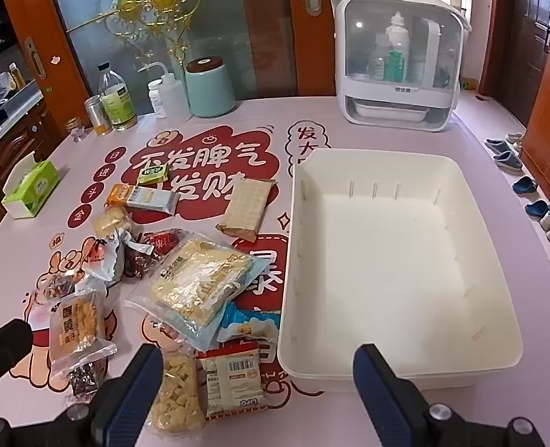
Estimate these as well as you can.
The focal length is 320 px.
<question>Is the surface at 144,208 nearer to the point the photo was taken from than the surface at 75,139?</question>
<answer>Yes</answer>
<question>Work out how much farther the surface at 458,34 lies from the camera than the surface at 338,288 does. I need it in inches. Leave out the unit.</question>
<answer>2.7</answer>
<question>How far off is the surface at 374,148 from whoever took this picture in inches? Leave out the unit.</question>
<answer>22.3</answer>
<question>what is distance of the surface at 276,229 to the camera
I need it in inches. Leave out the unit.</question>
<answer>17.5</answer>
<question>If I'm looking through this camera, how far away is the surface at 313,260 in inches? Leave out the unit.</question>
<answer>15.6</answer>
